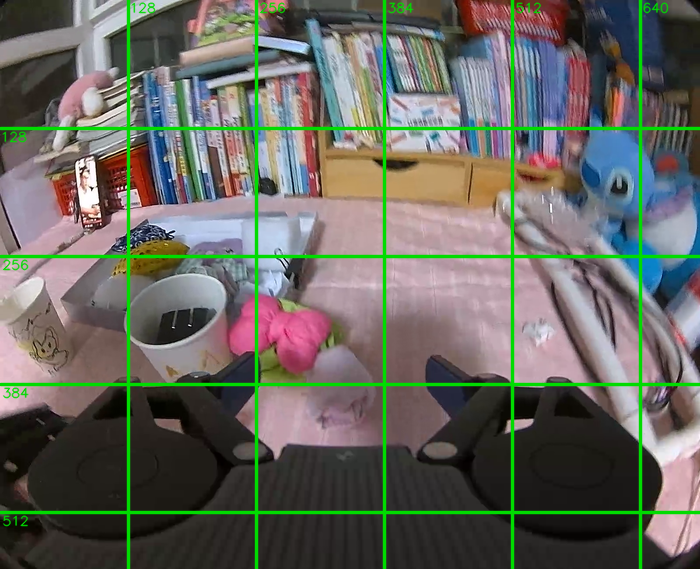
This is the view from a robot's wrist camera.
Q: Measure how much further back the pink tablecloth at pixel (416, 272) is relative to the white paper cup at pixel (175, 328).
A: 159 millimeters
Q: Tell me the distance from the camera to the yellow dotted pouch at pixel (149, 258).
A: 312 millimeters
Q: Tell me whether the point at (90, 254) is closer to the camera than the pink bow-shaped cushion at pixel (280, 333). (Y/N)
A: N
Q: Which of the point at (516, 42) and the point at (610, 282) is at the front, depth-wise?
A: The point at (610, 282)
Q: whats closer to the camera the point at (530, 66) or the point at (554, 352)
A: The point at (554, 352)
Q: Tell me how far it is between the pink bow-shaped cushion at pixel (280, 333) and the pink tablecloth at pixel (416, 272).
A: 198 millimeters
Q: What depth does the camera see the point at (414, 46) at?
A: 439 millimeters
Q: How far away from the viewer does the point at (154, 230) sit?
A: 378 millimeters
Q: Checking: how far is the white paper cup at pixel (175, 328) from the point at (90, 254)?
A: 413 millimeters
